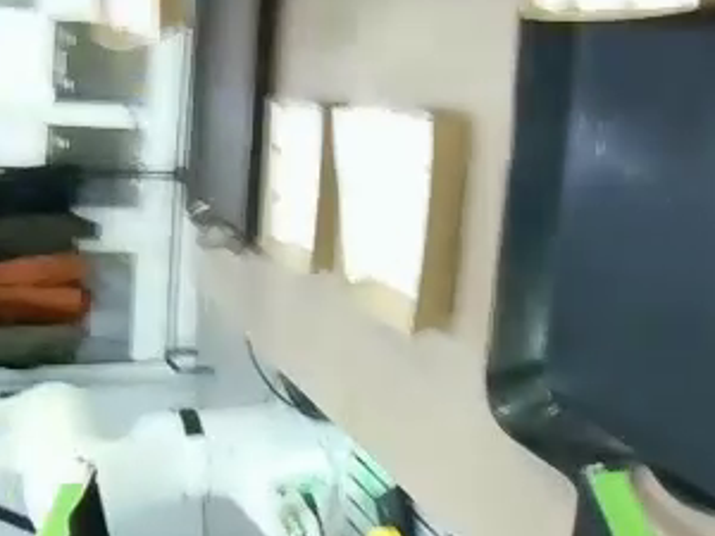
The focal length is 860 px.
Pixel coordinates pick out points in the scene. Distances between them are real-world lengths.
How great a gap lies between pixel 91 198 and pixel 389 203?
3909 millimetres

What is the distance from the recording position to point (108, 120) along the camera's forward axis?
4.244 meters

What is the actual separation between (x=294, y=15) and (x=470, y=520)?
0.525m

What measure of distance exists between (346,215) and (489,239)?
0.172 meters

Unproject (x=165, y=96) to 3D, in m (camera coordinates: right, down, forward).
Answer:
(-0.993, -0.892, 4.354)

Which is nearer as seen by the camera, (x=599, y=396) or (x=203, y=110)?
(x=599, y=396)

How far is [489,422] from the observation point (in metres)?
0.521

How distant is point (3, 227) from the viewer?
3.854 meters

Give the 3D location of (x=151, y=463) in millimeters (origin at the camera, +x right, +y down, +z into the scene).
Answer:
(-256, 245, 1039)

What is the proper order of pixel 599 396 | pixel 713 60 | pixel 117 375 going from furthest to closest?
pixel 117 375, pixel 599 396, pixel 713 60

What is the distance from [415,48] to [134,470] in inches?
26.32

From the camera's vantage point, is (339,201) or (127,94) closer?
(339,201)

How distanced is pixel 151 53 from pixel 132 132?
0.422 m

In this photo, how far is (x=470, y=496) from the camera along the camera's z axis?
1.773 feet

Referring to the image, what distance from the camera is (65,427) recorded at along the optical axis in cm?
100.3

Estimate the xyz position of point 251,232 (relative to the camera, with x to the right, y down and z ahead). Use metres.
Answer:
(-0.115, -0.039, 0.933)

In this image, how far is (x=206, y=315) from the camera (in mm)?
4413

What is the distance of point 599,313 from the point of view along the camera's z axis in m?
0.422

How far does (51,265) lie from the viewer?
13.158 feet

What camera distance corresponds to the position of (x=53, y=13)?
4.027 metres

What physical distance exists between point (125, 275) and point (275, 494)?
3.484 m

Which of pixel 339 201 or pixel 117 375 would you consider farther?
pixel 117 375

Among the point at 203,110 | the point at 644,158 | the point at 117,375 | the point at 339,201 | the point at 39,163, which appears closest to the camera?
the point at 644,158
